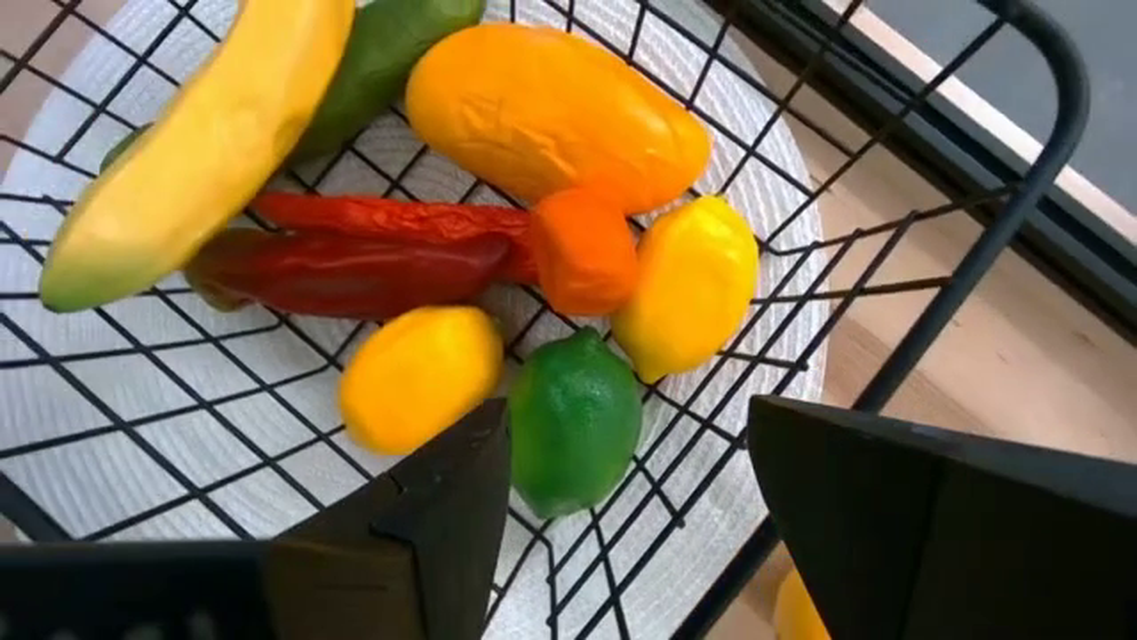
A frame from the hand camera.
If each object's y is its pixel distance from the top edge of the image, which is nearer zero, the lemon or the mango?
A) the lemon
B) the mango
B)
Which way should a wrist camera swing, right or left, to re-center its view from the banana to the mango?
A) left
B) right
B)
If I tell someone standing where the camera is to look left of the lemon to find the red chilli, is that correct advice?
A) no
B) yes
B)
If the red chilli were knocked directly away from the lemon, would it slide toward the left or right edge of the picture?
A) right
B) left
B)
